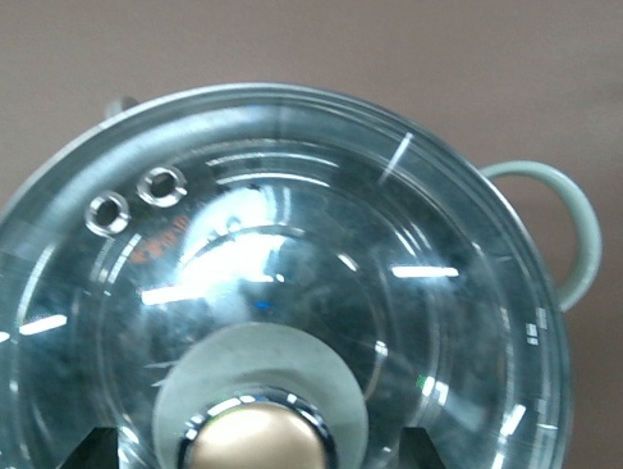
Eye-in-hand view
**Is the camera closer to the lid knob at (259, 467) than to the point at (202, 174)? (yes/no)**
Yes

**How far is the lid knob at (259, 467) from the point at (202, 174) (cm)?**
11.7cm

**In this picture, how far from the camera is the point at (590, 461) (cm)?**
34.9cm

